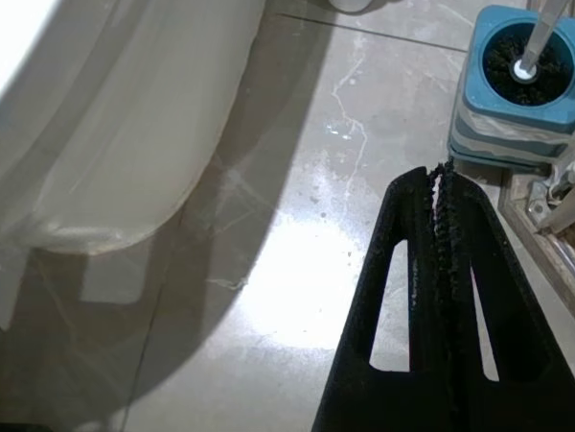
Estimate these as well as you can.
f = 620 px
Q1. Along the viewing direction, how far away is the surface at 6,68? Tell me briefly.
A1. About 29.1cm.

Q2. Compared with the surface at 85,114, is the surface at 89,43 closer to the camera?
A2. yes

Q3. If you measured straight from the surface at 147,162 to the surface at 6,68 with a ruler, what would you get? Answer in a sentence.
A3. It comes to 29.1cm.

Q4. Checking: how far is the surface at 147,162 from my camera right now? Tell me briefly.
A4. Depth: 58.1cm.

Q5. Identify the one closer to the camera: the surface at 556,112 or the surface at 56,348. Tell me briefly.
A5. The surface at 556,112, it seems.

